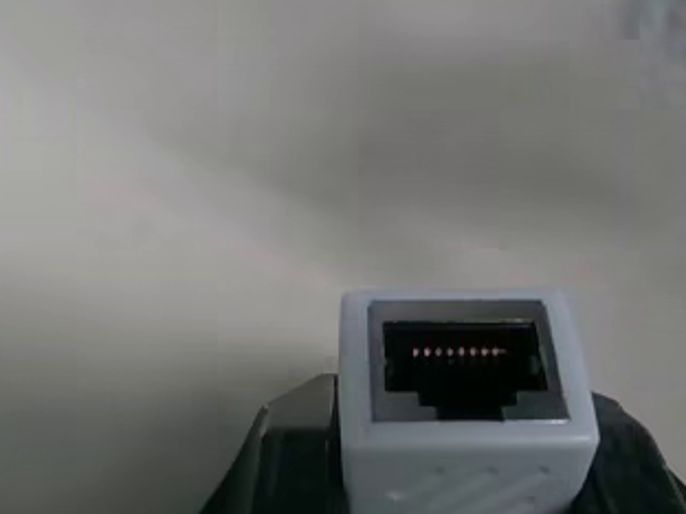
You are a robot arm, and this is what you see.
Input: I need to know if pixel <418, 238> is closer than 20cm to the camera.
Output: Yes
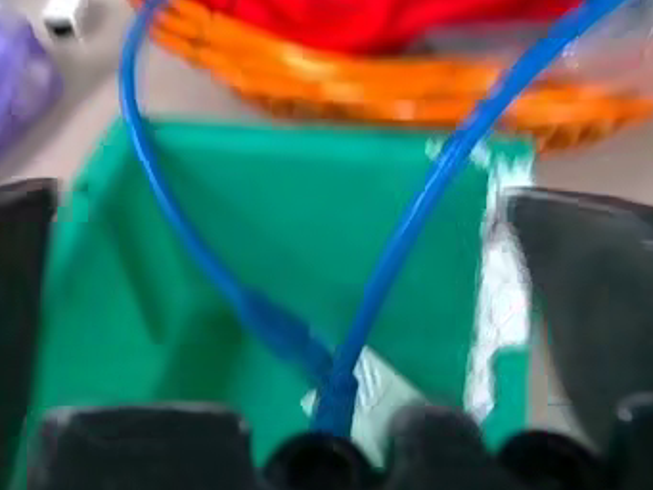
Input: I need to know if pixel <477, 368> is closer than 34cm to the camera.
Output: Yes
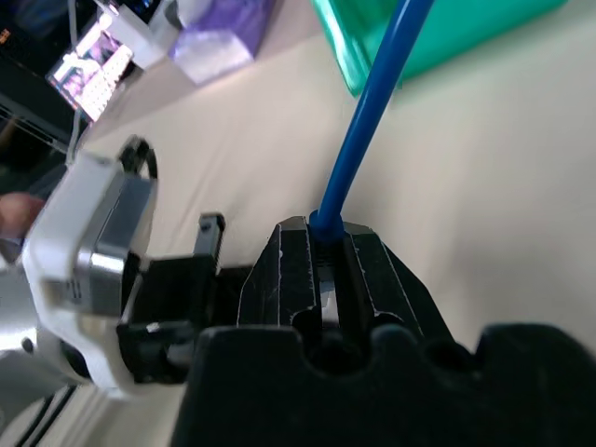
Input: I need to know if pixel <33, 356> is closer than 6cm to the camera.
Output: No
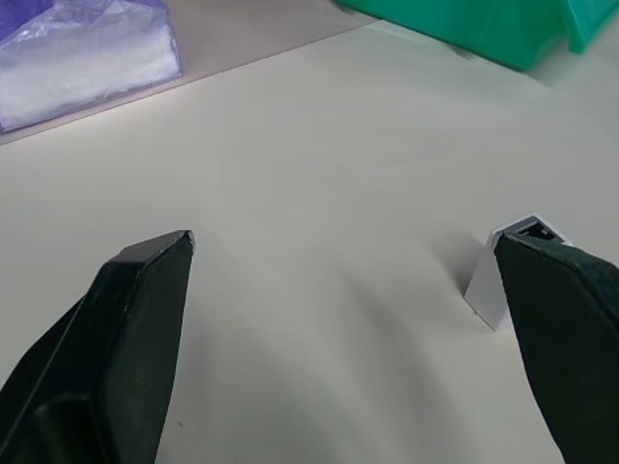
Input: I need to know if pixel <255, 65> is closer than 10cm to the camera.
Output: No
